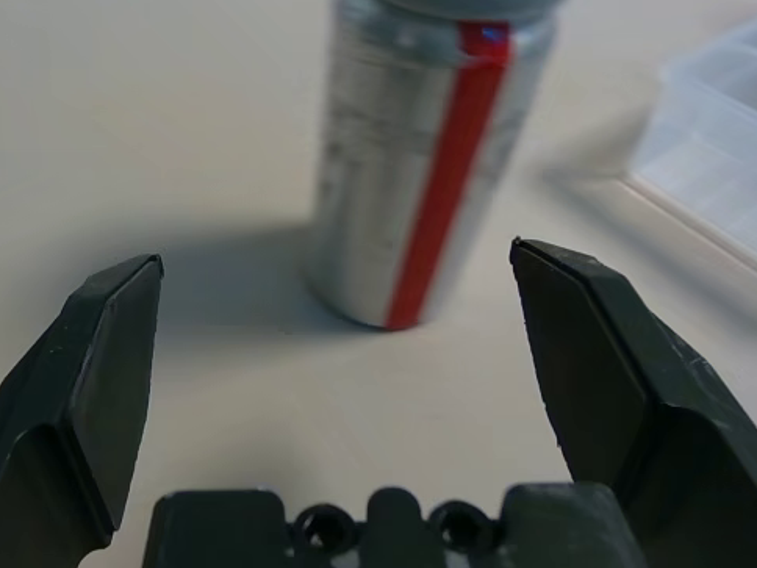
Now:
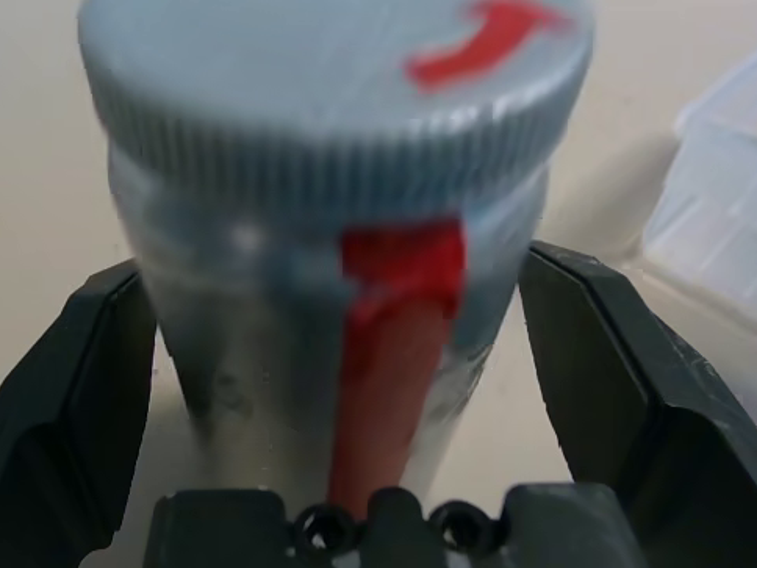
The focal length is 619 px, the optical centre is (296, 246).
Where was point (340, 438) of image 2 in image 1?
[424, 204]
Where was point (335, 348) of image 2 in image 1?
[437, 132]
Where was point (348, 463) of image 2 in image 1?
[424, 227]
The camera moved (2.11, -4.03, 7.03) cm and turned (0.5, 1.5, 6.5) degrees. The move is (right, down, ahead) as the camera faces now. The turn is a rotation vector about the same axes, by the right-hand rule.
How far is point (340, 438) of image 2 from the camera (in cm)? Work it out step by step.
In image 1: (424, 204)
Lens distortion: small
Corrected for the turn = (424, 204) rotated by (-0.5, -1.5, -6.5) degrees = (402, 196)
Shift in y = 196 - 438 = -242 px
Pixels from centre = 196 - 246 = -50 px
Depth = (focal length * move down - pixels from centre * move ahead) / shift = (619 * (-4.03) - (-50) * 7.03) / (-242) = (-2494.57 - (-351.5)) / (-242) = -2143.07 / (-242) = 8.9 cm
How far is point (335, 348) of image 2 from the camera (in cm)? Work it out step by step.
In image 1: (437, 132)
Lens distortion: small
Corrected for the turn = (437, 132) rotated by (-0.5, -1.5, -6.5) degrees = (406, 124)
Shift in y = 124 - 348 = -224 px
Pixels from centre = 124 - 246 = -122 px
Depth = (focal length * move down - pixels from centre * move ahead) / shift = (619 * (-4.03) - (-122) * 7.03) / (-224) = (-2494.57 - (-857.66)) / (-224) = -1636.91 / (-224) = 7.3 cm
